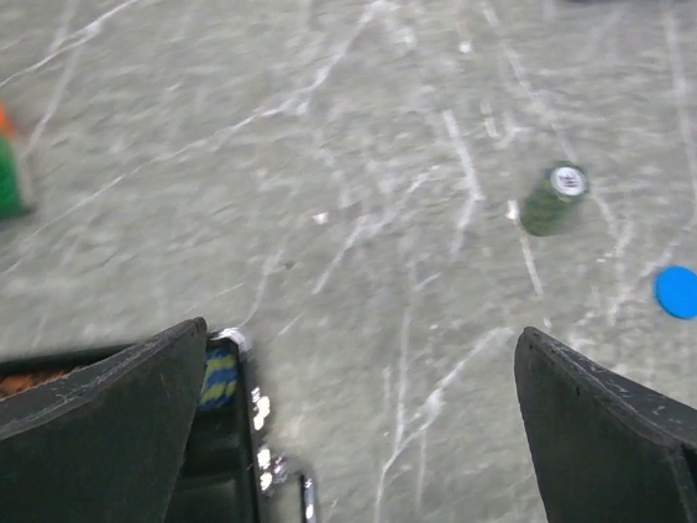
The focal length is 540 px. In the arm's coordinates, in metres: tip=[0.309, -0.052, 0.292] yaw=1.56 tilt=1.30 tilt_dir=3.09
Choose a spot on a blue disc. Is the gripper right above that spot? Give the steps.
Blue disc: at (681, 296)
Spot straight below the gripper: (322, 440)
Error right in the image ≈ 0.320 m
Error up in the image ≈ 0.132 m
Image right, in the arm's axes = (cos(yaw), sin(yaw)) = (cos(1.56), sin(1.56)) = (0.011, 1.000)
Image up, in the arm's axes = (-sin(yaw), cos(yaw)) = (-1.000, 0.011)
Move = error right · image right + error up · image up = 0.320 · (0.011, 1.000) + 0.132 · (-1.000, 0.011) = (-0.128, 0.321) m
Target = tip + move = (0.309, -0.052) + (-0.128, 0.321) = (0.181, 0.269) m
Length of the move = √((-0.128)² + 0.321²) = 0.346 m
Lined up (within 0.02 m)? 0.346 ≥ 0.02, so no
